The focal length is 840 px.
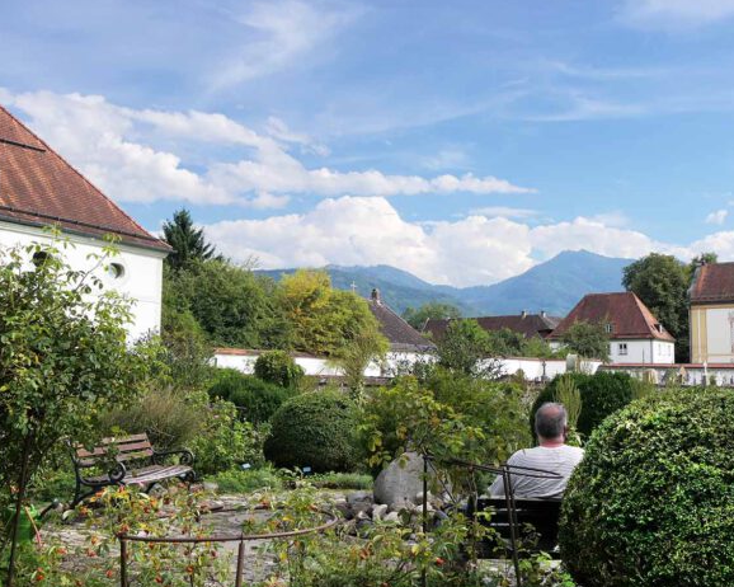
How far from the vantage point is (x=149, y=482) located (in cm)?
899

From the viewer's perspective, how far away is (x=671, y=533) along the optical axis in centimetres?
416

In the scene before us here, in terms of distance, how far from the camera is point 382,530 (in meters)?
4.79

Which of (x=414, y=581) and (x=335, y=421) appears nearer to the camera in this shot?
(x=414, y=581)

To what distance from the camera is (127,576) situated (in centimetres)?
432

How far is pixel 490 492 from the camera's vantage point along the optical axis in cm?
606

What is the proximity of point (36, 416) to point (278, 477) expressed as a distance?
7.70m

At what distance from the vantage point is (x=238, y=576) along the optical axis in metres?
3.63

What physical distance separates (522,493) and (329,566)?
1.95m

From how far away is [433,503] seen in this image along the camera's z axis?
9004mm

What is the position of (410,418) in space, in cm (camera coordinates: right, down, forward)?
(28, 81, 543)

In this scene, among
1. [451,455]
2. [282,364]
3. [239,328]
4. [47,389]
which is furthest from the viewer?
[239,328]

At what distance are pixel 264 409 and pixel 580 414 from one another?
19.4 feet

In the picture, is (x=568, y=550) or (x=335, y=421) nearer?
(x=568, y=550)

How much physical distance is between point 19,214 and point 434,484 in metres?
20.5

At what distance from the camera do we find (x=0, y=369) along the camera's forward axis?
4310mm

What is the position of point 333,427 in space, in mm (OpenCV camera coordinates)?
(-531, 2115, 13247)

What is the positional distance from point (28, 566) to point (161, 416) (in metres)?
7.10

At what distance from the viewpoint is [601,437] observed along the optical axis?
15.2ft

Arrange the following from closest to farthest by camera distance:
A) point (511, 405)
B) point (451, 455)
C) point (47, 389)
point (47, 389) → point (451, 455) → point (511, 405)

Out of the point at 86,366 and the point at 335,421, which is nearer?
the point at 86,366

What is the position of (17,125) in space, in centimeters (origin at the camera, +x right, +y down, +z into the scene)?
(-1083, -521, 2600)

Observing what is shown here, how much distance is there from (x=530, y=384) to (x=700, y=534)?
20.9 m
